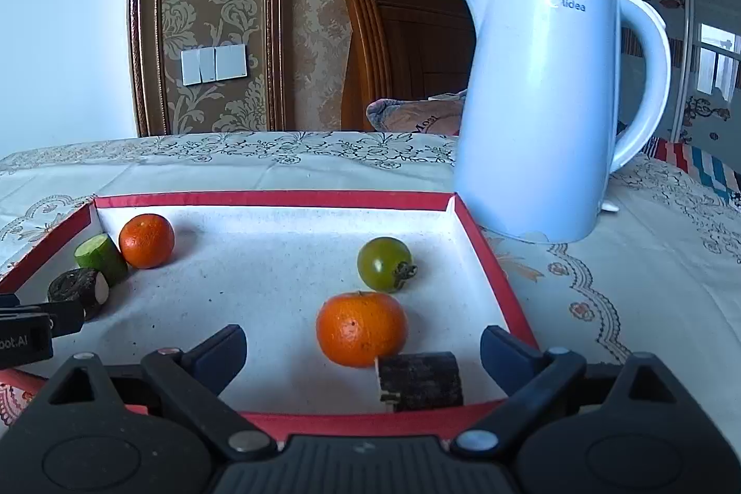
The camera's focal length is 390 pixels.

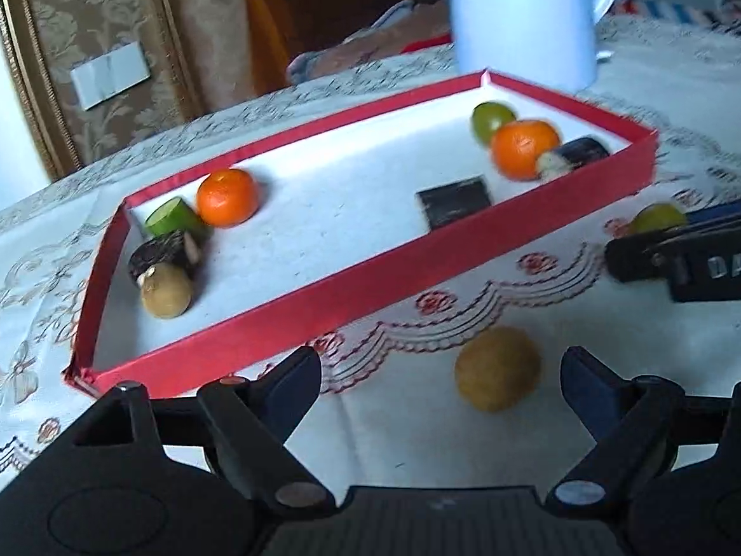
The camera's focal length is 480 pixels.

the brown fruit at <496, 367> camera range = 6.0in
